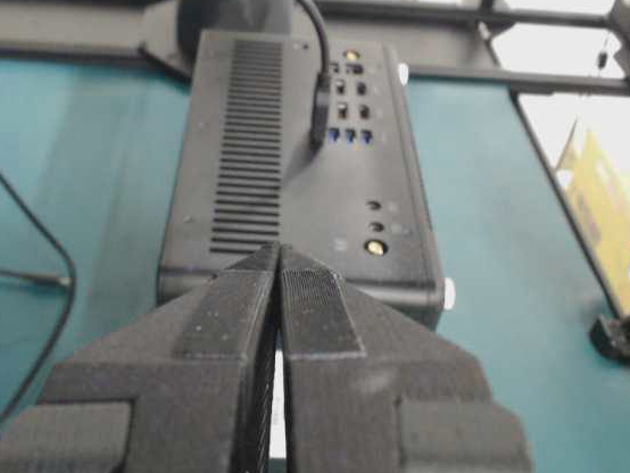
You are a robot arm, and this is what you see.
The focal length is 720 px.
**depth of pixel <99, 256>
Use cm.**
57.0 cm or so.

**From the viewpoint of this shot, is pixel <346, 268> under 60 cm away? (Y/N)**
Y.

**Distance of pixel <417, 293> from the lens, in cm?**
Close to 30.7 cm.

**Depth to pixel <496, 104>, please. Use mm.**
804 mm from the camera.

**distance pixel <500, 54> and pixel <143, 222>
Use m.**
They're about 0.548 m apart.

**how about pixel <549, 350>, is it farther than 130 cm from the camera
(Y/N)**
N.

